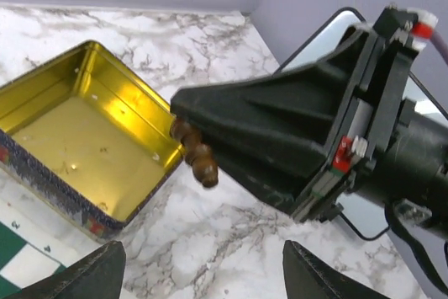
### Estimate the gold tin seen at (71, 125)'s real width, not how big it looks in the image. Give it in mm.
181 millimeters

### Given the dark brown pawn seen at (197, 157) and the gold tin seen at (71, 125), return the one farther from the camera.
the gold tin

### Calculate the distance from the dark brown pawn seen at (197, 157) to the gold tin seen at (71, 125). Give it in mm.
293 millimeters

